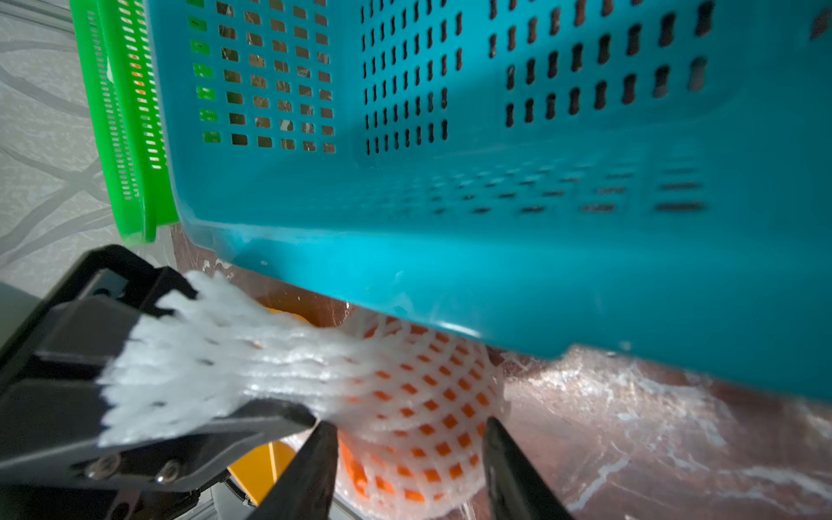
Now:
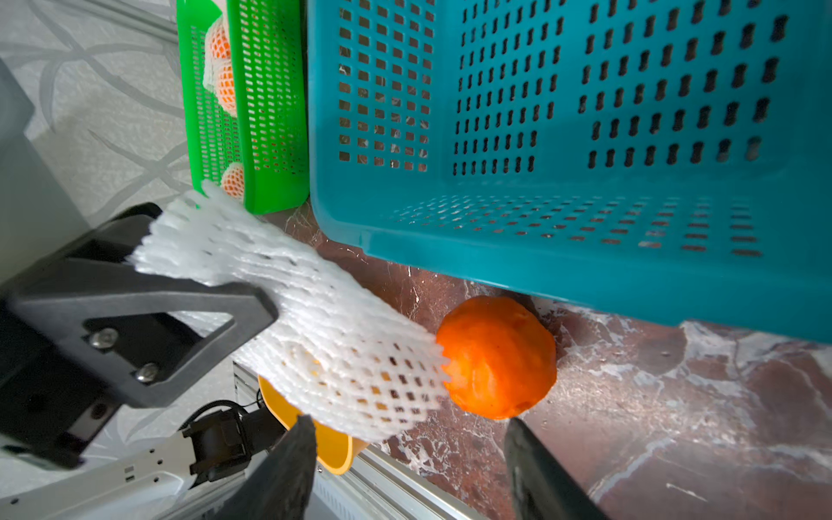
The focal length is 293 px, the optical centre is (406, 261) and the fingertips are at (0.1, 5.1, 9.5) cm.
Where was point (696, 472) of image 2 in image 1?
[658, 501]
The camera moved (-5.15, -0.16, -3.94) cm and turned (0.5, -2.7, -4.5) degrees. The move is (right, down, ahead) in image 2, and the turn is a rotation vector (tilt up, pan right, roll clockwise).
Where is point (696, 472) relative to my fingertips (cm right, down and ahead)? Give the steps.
In image 1: (658, 501)
Lens distortion: small
With the camera's turn undone = (658, 501) rotated by (-0.5, 2.7, 4.5) degrees = (664, 536)
Parallax in y = 536 - 472 = 64 px
Pixels from centre = 536 - 261 = 275 px
Depth = (focal length × move down - pixels from centre × move ahead) / parallax = (293 × (-0.16) - 275 × (-3.94)) / 64 = (-46.88 - (-1083.5)) / 64 = 1036.62 / 64 = 16.2 cm
Right of the camera ≈ 16.1 cm
Down from the camera ≈ 10.9 cm
From the fingertips = (right, down, depth) - fingertips = (16.1, 10.9, 16.2) - (0.1, 5.1, 9.5) = (16.0, 5.8, 6.7) cm
Between the fingers? no
